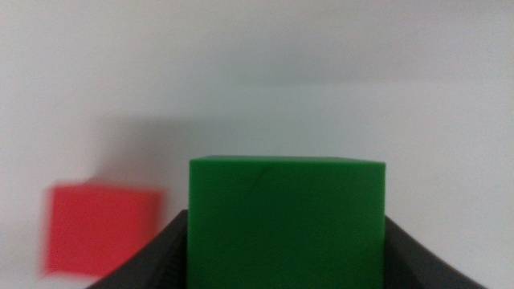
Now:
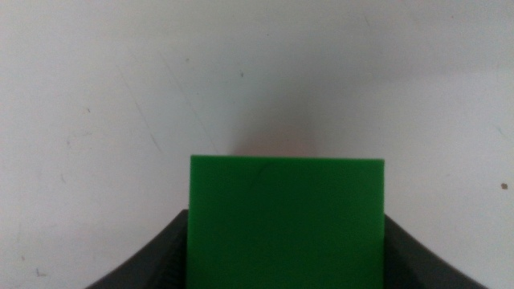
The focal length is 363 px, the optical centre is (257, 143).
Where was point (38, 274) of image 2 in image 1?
out of view
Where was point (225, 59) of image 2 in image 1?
[104, 93]
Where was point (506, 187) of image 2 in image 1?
hidden
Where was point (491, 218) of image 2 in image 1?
hidden
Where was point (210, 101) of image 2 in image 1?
[89, 125]
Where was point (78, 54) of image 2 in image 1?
out of view
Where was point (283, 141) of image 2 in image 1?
[145, 161]
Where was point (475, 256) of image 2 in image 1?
hidden
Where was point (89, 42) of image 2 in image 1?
[1, 71]
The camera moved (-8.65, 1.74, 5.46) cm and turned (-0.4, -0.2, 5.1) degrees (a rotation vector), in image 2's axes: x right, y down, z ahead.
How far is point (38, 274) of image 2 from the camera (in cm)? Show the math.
Match in image 1: out of view, so can't triangulate
Depth ≈ 18.6 cm
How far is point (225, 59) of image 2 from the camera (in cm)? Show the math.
Match in image 1: (104, 93)
Lens distortion: small
Corrected for the turn = (104, 93) rotated by (0.4, 0.2, -5.1) degrees = (101, 104)
Shift in x = 101 − 225 = -124 px
Pixels from centre = 101 − 257 = -156 px
Depth = (focal length × move right − pixels from centre × move ahead) ÷ shift = (363 × (-8.65) − (-156) × 5.46) ÷ (-124) = (-3139.95 − (-851.76)) ÷ (-124) = -2288.19 ÷ (-124) = 18.5 cm
